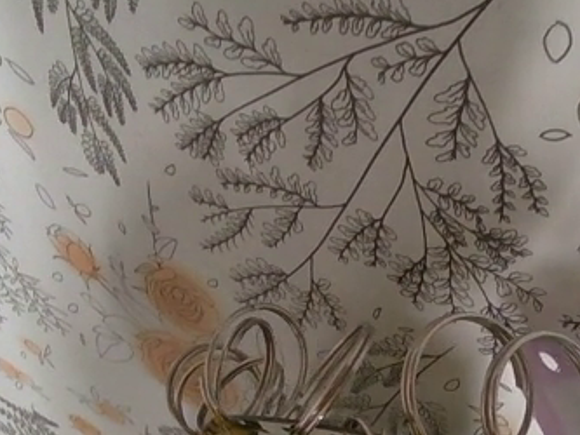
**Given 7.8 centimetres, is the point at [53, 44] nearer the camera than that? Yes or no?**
no

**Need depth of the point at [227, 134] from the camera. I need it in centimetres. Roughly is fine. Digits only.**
15

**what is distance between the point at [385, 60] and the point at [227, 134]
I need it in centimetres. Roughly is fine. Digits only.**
5

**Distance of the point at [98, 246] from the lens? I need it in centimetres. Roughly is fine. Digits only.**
21

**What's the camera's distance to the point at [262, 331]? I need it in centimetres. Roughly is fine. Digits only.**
19

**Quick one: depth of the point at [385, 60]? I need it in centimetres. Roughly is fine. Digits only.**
12

